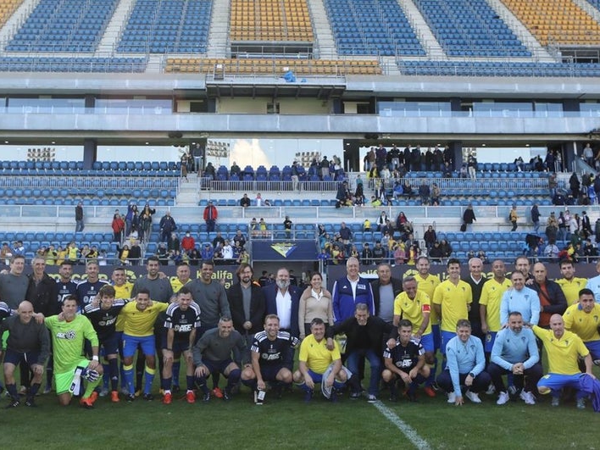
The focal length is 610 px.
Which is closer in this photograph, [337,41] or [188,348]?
[188,348]

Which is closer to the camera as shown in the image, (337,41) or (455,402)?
(455,402)

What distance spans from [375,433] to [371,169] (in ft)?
73.2

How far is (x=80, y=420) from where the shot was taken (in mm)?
7347

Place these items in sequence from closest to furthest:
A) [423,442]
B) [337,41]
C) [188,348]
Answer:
[423,442], [188,348], [337,41]

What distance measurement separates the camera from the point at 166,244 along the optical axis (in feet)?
70.9

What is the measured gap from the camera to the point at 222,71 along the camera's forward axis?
104ft

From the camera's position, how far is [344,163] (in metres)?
31.3

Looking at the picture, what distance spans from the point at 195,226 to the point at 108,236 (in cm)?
327

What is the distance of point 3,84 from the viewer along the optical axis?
31.0 meters

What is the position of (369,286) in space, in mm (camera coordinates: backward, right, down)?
(-9633, 1102, 975)

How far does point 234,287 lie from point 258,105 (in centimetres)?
2394

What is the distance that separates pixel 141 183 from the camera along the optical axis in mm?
27221

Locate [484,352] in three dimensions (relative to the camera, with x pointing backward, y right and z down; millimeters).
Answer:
(-8794, 2656, 1844)

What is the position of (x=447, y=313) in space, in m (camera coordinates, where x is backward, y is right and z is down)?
(-9.26, 2.23, 1.34)

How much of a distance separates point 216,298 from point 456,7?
39082 mm

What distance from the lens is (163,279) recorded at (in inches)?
382

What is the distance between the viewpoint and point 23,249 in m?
21.0

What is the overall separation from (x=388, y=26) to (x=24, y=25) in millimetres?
22880

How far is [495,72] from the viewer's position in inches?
1306

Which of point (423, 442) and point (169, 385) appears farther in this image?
point (169, 385)

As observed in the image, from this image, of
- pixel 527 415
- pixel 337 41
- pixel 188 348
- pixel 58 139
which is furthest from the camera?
pixel 337 41

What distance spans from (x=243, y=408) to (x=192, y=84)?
25.9 m
